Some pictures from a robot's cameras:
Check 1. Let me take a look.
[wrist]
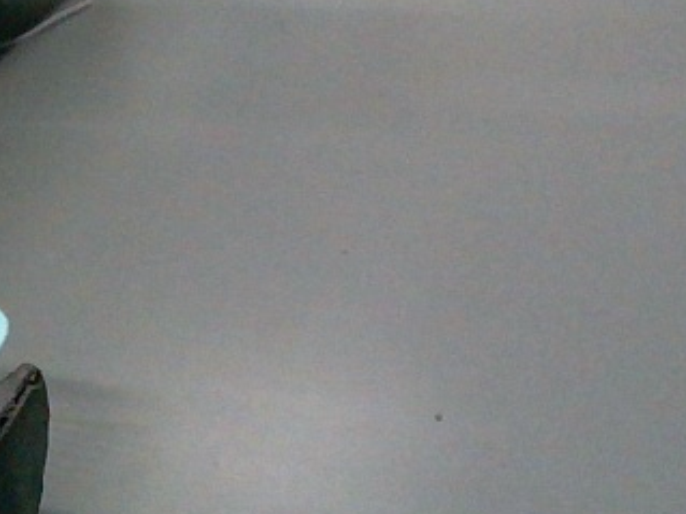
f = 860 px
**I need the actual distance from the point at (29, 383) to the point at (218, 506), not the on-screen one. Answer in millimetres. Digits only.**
668

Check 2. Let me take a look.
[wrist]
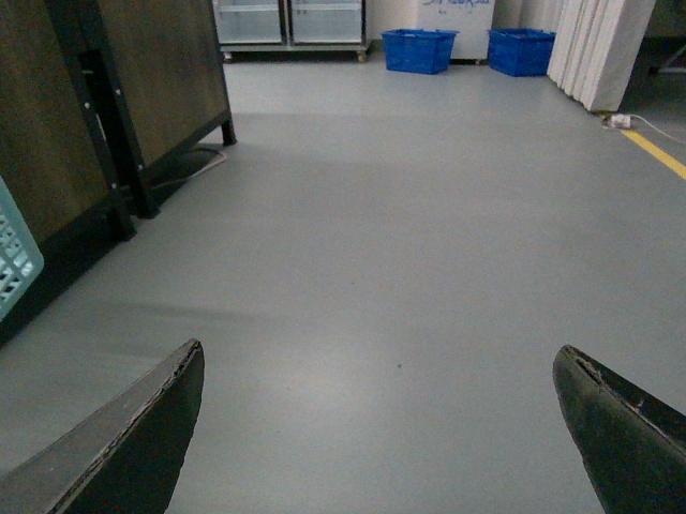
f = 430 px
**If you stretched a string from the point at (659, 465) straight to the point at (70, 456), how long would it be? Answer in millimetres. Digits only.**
94

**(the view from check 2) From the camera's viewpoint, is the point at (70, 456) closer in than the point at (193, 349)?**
Yes.

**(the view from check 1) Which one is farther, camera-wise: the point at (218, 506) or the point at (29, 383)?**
point at (218, 506)

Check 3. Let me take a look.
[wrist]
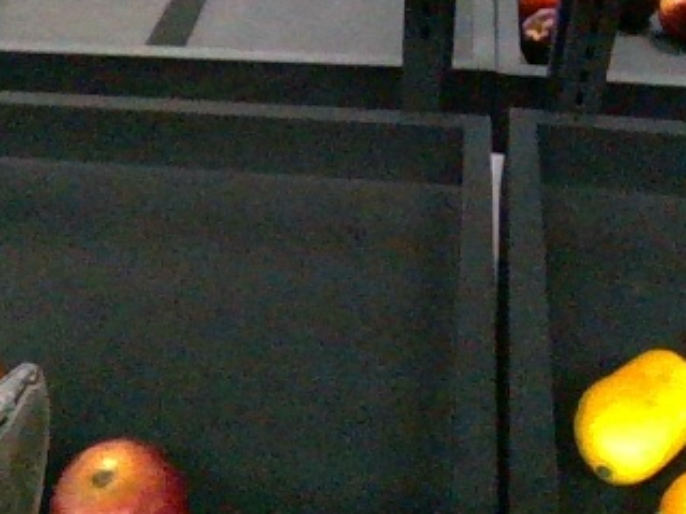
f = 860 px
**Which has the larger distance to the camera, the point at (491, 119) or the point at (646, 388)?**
point at (491, 119)

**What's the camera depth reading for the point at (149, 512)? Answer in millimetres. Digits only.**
498

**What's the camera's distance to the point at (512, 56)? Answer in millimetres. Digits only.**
973

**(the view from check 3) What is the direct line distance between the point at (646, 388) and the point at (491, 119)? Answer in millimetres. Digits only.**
428

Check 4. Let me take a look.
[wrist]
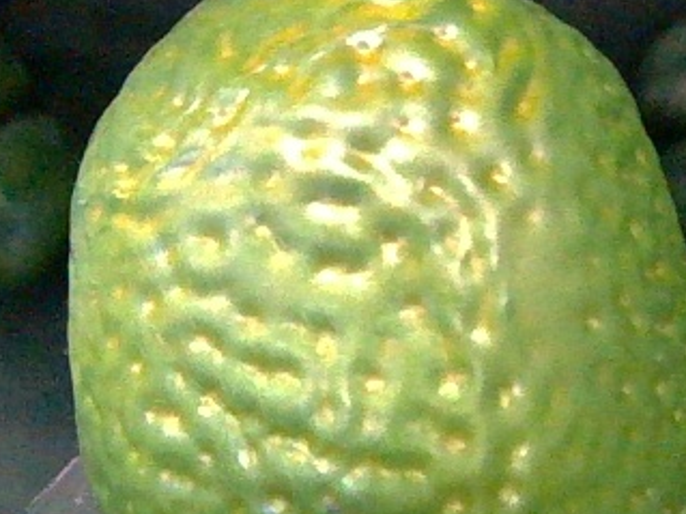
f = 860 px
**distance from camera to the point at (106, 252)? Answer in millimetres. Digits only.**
68

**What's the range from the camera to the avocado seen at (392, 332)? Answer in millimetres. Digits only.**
61

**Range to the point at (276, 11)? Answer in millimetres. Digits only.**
69

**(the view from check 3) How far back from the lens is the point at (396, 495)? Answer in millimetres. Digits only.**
568

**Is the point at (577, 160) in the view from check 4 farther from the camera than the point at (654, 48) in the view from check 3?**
No.

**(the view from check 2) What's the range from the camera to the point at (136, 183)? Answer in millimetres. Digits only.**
1251

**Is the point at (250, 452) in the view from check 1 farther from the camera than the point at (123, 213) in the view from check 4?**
Yes.

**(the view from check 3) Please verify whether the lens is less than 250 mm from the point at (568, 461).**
No.

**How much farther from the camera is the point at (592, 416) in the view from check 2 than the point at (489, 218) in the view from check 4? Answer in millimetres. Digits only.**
23

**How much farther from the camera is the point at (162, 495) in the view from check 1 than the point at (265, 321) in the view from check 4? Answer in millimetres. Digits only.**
674

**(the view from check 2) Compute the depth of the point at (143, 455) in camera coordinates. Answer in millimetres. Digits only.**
73

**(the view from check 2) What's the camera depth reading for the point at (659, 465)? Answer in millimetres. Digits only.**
70

